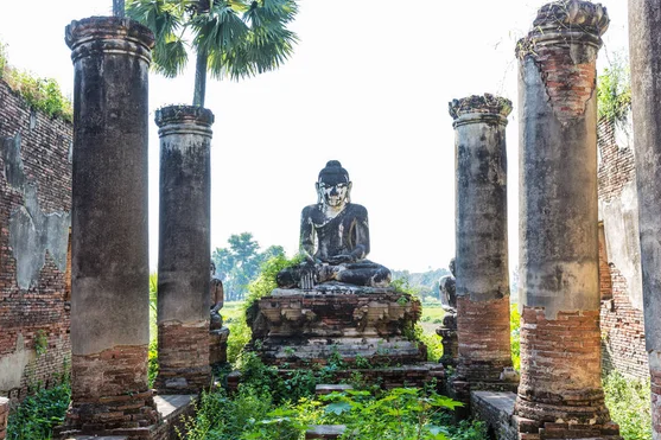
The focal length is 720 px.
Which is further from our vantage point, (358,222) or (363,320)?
(358,222)

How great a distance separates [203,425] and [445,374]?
394 cm

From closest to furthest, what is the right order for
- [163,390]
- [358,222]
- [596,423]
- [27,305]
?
[596,423] → [163,390] → [27,305] → [358,222]

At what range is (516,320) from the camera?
16121 millimetres

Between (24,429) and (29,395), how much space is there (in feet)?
9.33

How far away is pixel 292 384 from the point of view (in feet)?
33.1

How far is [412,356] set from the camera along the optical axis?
1092 cm

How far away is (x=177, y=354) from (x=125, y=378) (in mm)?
3232

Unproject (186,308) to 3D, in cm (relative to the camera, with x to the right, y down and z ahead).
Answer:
(-198, 123, 989)

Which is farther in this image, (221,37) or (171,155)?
(221,37)

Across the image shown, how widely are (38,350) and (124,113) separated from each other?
6.20 metres

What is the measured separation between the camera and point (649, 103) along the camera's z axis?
13.9 feet

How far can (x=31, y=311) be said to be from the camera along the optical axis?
37.2ft

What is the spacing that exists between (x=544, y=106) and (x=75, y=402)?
16.5 ft

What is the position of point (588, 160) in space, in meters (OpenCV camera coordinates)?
(2.34, -0.54, 6.57)

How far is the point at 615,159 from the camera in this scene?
11913 mm

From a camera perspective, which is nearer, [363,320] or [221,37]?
[363,320]

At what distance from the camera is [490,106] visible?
1008cm

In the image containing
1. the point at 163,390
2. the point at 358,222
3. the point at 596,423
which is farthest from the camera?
the point at 358,222

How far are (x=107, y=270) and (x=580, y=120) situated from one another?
4.54 m

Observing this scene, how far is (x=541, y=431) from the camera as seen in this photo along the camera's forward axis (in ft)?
20.8

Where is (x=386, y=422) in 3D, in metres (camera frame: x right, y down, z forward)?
(0.48, 1.76, 6.26)

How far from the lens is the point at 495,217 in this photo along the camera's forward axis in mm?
10049
